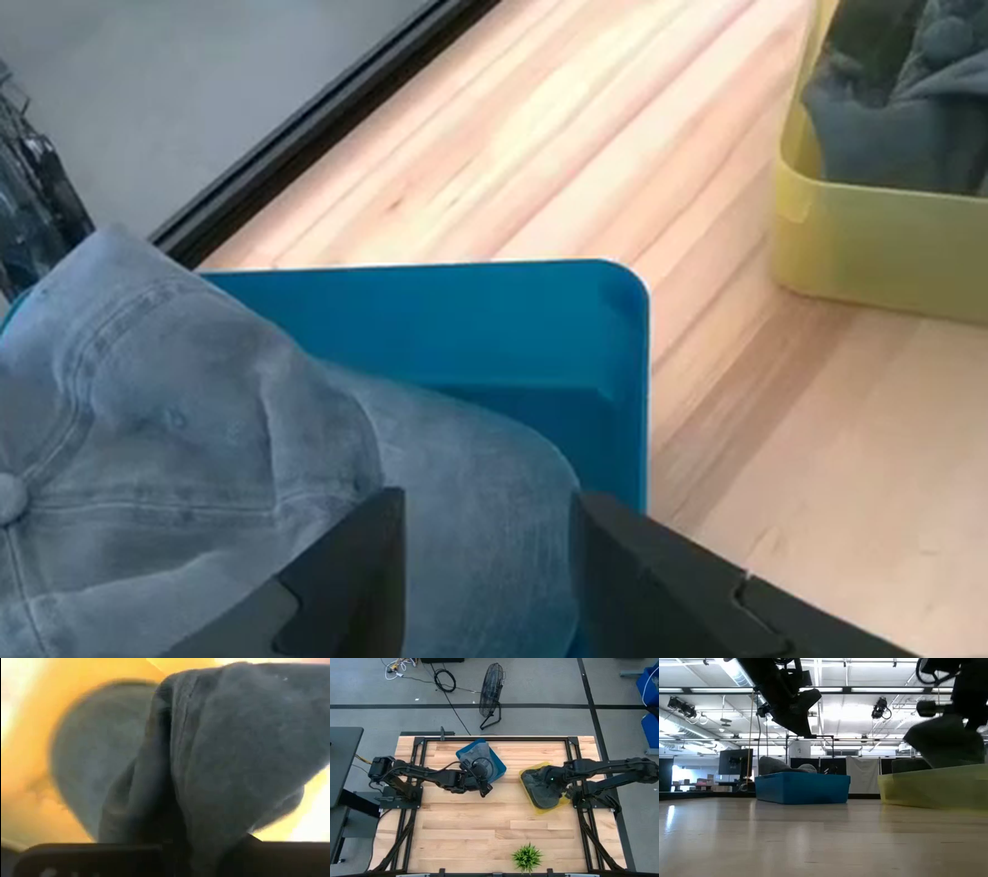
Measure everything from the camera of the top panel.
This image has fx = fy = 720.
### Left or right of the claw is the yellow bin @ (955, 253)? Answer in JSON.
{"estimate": "right"}

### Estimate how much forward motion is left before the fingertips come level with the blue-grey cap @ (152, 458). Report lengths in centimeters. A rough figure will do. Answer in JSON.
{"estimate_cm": 11}

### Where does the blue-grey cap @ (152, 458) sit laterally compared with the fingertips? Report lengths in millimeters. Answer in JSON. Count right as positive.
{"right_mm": -97}

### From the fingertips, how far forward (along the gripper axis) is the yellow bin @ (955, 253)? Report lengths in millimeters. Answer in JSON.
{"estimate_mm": 143}

